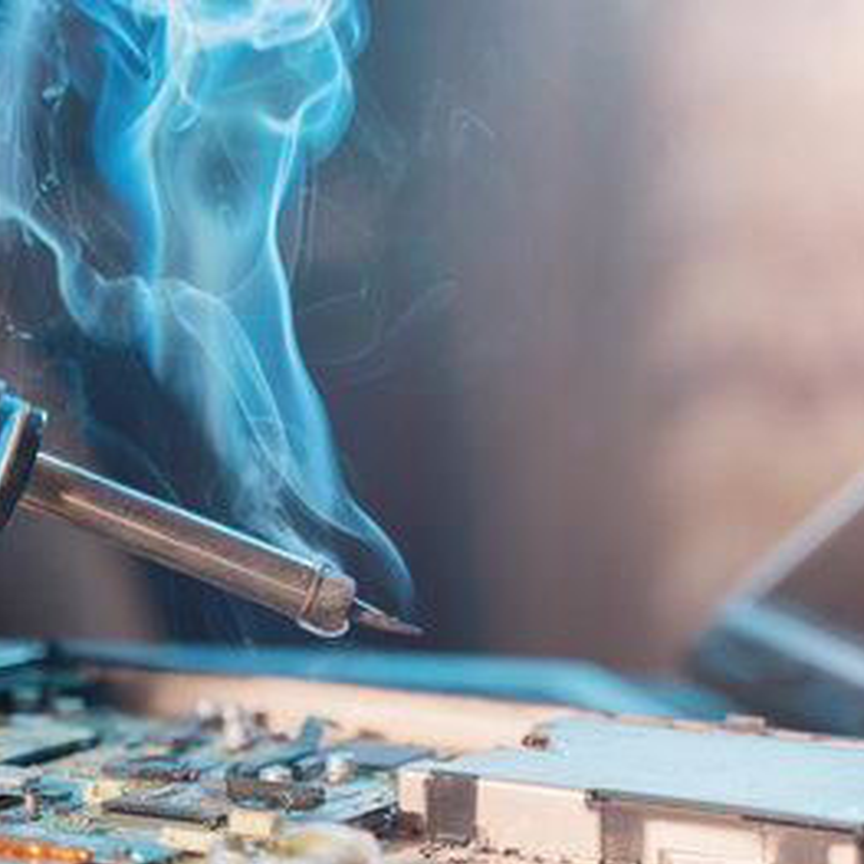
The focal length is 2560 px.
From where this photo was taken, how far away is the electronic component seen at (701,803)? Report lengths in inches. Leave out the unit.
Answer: 19.4
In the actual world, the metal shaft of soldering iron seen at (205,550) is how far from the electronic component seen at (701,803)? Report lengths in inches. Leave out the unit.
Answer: 4.4
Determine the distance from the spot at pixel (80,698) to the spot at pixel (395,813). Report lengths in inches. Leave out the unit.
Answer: 7.1
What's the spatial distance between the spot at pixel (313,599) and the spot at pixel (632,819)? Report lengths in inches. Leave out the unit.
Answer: 3.1
